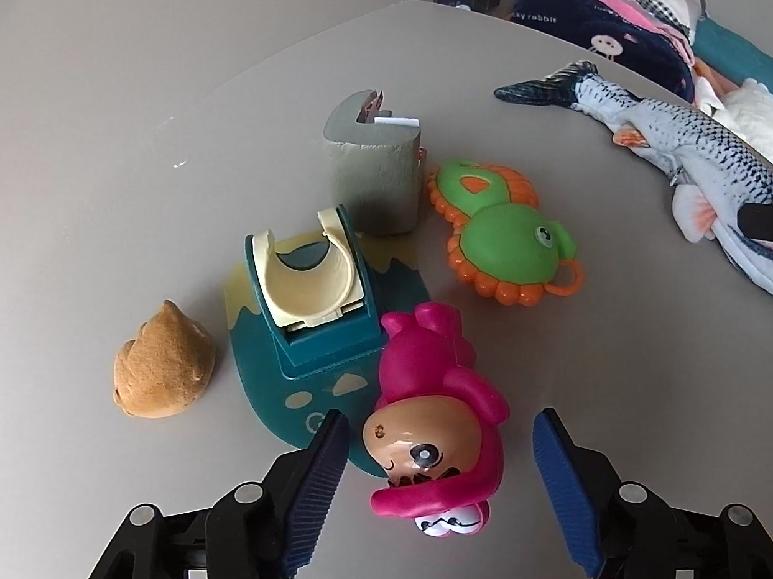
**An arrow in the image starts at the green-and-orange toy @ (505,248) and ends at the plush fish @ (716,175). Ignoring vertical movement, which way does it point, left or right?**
Right.

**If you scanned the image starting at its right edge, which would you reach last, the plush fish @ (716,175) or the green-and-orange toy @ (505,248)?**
The green-and-orange toy.

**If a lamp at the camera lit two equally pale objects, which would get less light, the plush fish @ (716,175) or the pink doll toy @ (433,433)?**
The plush fish.

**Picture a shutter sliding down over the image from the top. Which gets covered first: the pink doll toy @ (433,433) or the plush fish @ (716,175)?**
The plush fish.

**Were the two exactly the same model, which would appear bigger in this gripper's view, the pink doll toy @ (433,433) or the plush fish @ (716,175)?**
The pink doll toy.

